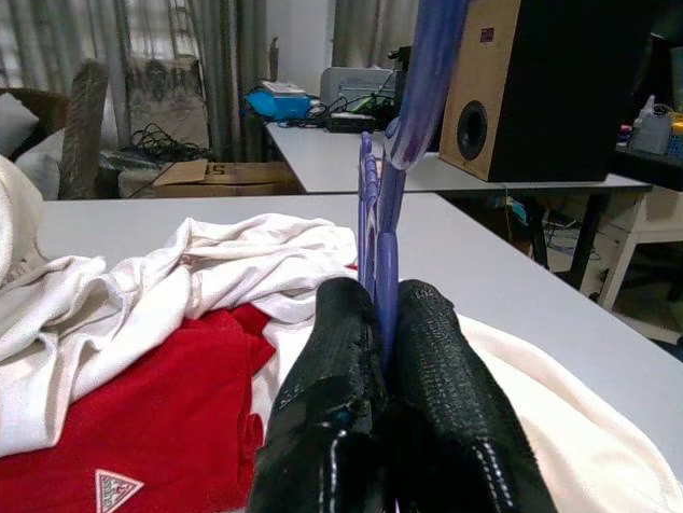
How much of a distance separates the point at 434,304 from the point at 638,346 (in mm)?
383

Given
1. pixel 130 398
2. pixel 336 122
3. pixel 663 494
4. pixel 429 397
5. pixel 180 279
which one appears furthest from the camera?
pixel 336 122

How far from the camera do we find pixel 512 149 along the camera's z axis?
2.746 ft

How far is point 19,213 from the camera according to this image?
25.3 cm

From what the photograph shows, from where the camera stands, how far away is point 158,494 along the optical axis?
19.9 centimetres

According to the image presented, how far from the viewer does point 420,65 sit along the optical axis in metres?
0.057

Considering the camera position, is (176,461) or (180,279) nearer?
(176,461)

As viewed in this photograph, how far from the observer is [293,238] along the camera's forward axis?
0.448 metres

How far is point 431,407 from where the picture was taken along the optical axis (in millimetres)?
61

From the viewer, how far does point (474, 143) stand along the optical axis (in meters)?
0.901

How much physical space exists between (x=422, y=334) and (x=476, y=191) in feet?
2.624

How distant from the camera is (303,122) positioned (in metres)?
1.399

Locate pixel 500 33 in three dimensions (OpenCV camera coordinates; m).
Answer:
(0.294, -0.412, 0.803)

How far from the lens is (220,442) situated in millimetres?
219

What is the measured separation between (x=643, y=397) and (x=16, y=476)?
1.231ft

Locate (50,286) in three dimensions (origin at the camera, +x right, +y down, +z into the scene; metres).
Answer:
(-0.165, 0.017, 0.247)

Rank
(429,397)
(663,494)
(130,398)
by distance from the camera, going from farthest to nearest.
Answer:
(130,398)
(663,494)
(429,397)

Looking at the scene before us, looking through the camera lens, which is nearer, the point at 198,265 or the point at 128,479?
the point at 128,479

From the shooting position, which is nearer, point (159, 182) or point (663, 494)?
point (663, 494)

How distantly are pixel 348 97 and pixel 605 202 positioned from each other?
0.859 meters

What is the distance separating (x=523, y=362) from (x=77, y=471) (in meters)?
0.233

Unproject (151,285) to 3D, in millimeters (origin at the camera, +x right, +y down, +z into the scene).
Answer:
(-129, 19, 297)

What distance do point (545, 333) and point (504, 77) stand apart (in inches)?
23.05
